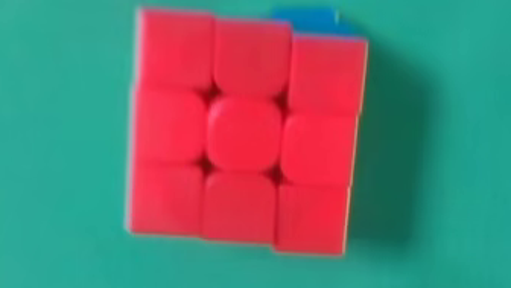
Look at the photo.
### Find the distance between the cube and the camera.
About 240 mm

### To grasp the cube, what opening width is needed?
About 59 mm

